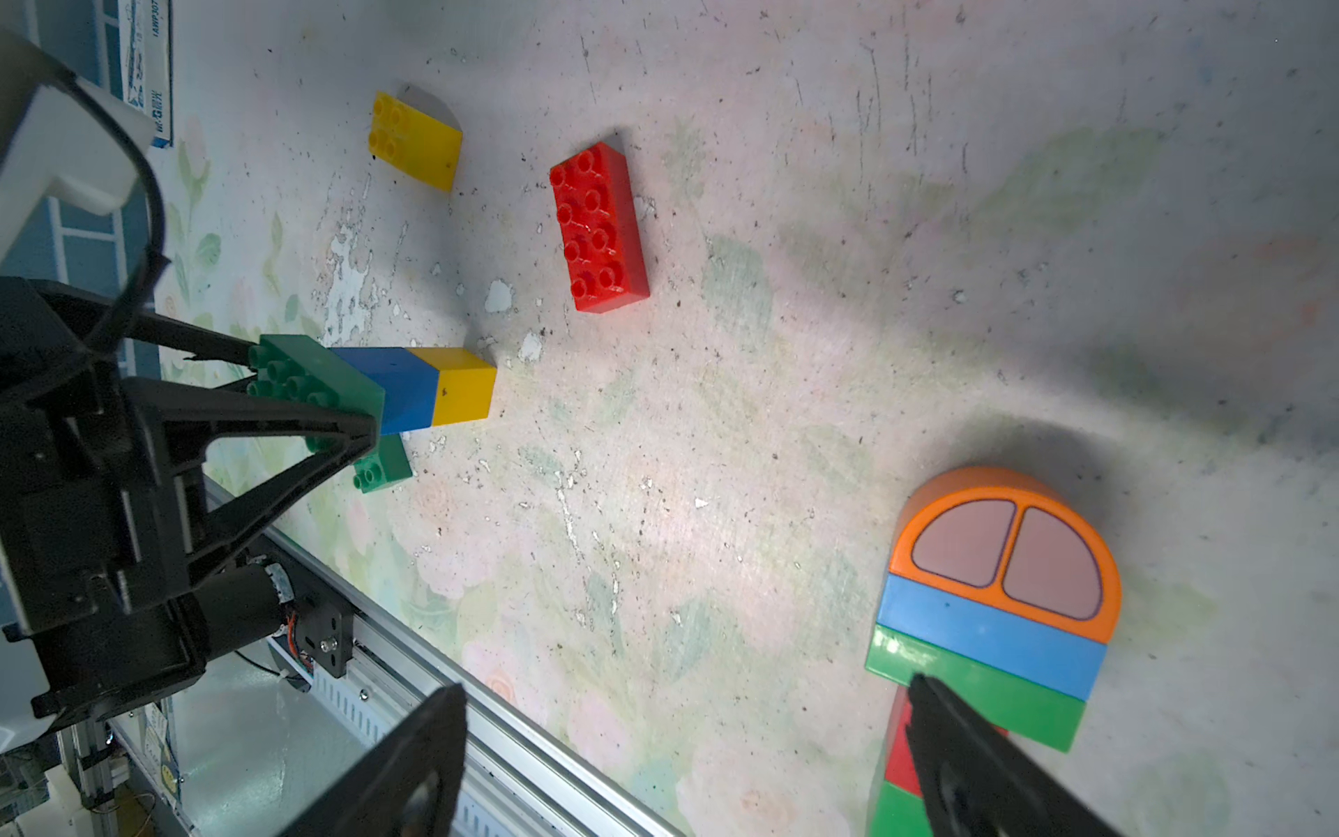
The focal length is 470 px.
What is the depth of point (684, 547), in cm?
24.3
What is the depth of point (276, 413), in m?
0.170
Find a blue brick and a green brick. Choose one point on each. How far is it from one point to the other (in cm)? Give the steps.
Blue brick: at (1029, 649), depth ≈ 15.2 cm
Green brick: at (1025, 707), depth ≈ 15.5 cm
Difference across the image ≈ 1.9 cm
Depth difference = 15.5 − 15.2 = 0.3 cm
Straight-line distance = √(difference across the image² + depth difference²) = √(1.9² + 0.3²) = 1.9 cm
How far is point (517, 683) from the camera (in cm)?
31.7
